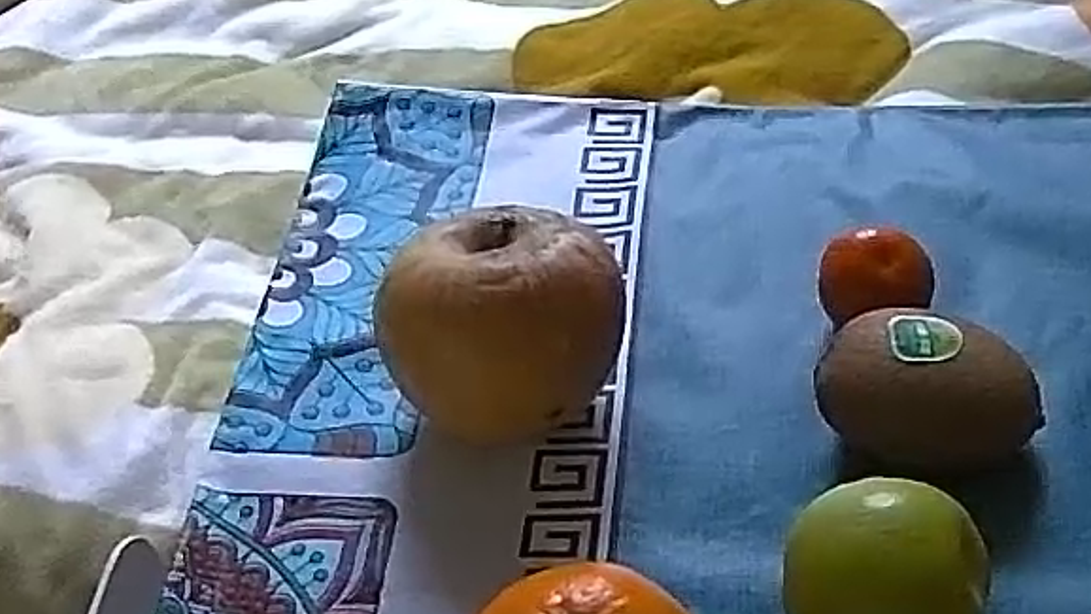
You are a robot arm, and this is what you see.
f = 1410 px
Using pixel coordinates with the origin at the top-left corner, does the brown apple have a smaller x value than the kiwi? Yes
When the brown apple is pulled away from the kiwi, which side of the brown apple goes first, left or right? Left
